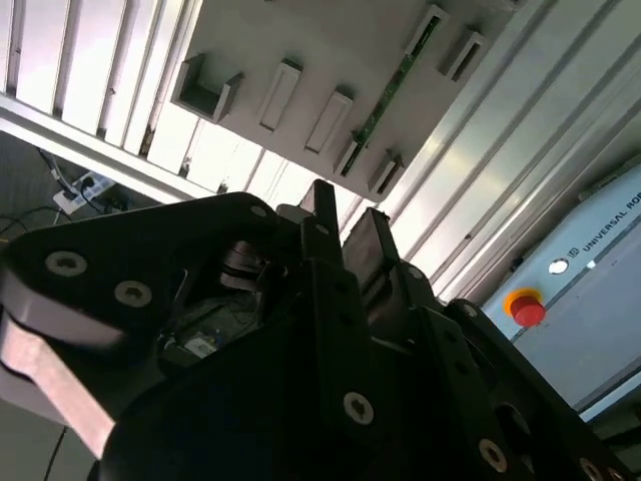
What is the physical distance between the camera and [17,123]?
35.9cm

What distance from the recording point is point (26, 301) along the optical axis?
65 millimetres

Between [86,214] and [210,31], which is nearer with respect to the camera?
[210,31]

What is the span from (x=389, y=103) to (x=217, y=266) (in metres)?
0.261

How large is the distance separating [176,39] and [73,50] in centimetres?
8.9

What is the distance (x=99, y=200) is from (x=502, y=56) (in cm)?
134.0

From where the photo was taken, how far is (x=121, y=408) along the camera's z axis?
64 mm

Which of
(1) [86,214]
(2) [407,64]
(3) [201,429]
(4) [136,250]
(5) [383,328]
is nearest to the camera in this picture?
(3) [201,429]

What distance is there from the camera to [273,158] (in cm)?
36.7

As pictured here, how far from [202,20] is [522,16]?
24.3 centimetres

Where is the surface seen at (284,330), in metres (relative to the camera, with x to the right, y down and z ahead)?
(-0.007, 0.020, 0.084)

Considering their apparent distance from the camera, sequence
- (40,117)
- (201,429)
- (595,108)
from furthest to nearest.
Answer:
(40,117), (595,108), (201,429)

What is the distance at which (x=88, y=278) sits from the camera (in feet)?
0.233

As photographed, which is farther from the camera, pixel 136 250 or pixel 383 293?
pixel 383 293

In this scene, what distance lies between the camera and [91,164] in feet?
1.232

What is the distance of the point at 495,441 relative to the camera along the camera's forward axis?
7.1 cm

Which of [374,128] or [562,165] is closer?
[374,128]

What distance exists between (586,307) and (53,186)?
4.956 ft

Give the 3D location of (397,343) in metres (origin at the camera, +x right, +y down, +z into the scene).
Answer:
(0.020, 0.028, 0.104)

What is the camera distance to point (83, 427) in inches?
2.61

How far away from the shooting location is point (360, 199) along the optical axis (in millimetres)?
387

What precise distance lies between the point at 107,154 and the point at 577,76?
415mm

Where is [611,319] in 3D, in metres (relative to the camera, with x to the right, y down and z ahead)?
(0.300, 0.084, 0.403)
